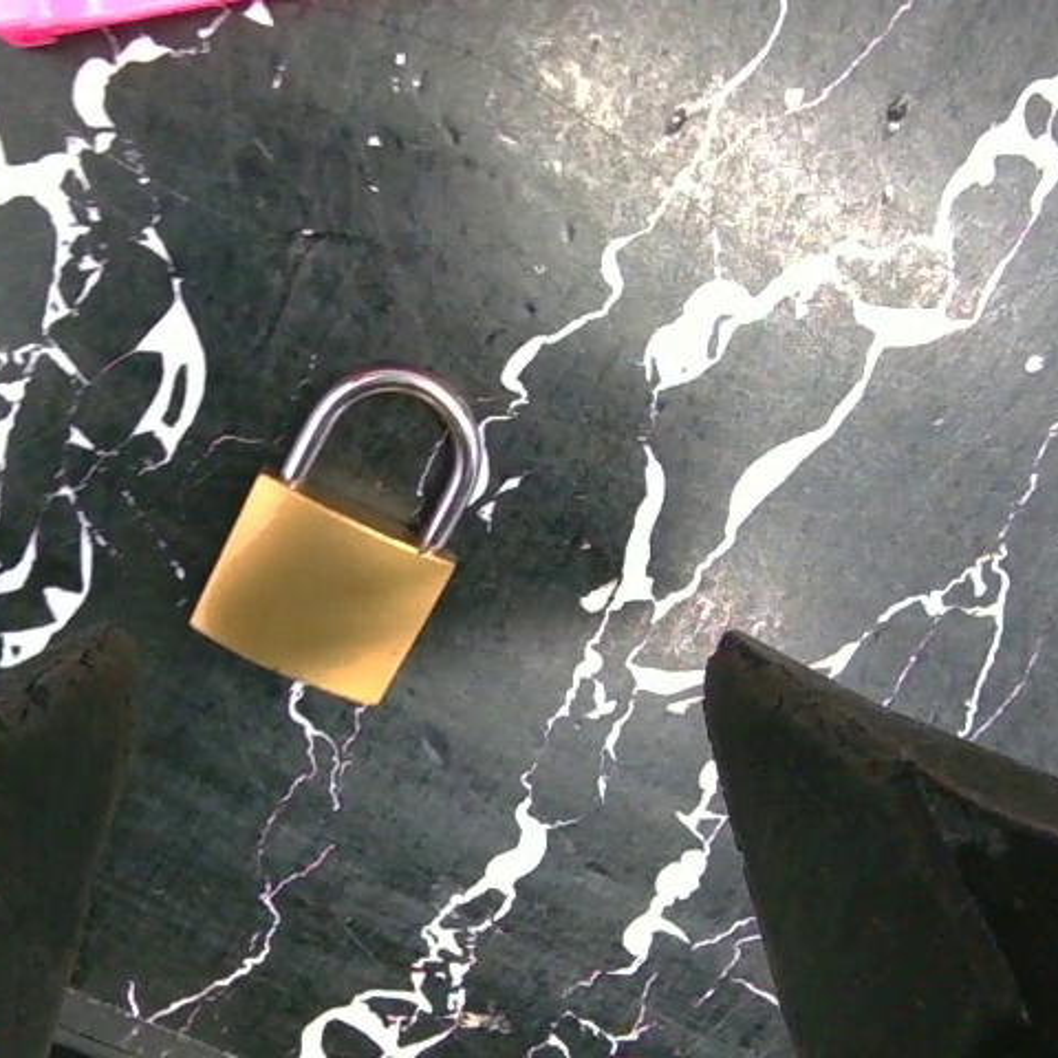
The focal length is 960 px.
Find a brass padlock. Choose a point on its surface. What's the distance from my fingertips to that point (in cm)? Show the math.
Where the fingertips would meet: at (417, 651), depth ≈ 14.9 cm
Brass padlock: at (322, 589), depth ≈ 16.2 cm
Ahead = object depth - fingertip depth = 16.2 - 14.9 = 1.3 cm
Right of the fingertips ≈ -1.6 cm
Down from the fingertips ≈ -0.9 cm
Total distance = sqrt(ahead^2 + right^2 + down^2) = sqrt(1.3^2 + (-1.6)^2 + (-0.9)^2) = 2.2 cm
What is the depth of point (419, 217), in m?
0.153
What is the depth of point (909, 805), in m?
0.087
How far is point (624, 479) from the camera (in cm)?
16.7
